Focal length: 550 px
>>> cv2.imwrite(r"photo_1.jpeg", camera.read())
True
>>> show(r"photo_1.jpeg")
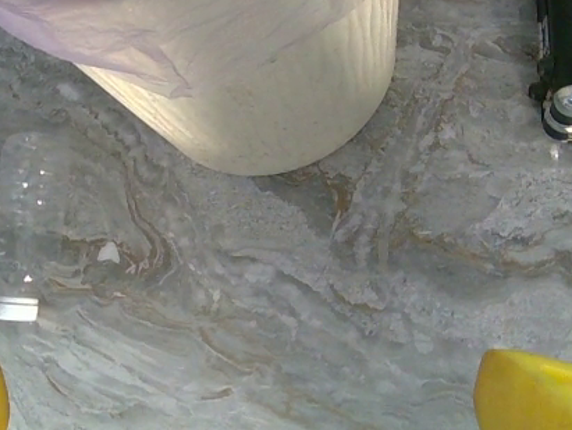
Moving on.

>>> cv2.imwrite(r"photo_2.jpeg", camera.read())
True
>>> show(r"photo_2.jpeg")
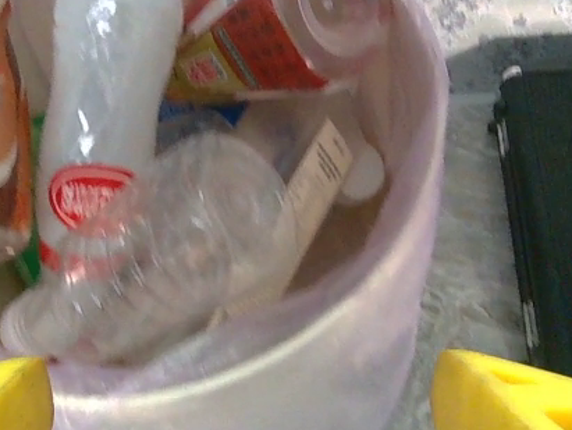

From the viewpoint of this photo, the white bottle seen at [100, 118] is 232 mm away.
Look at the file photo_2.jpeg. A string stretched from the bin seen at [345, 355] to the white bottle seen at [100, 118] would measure 142 mm.
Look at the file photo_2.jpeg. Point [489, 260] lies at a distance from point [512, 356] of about 82 mm.
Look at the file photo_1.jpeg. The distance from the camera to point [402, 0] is 461 mm.
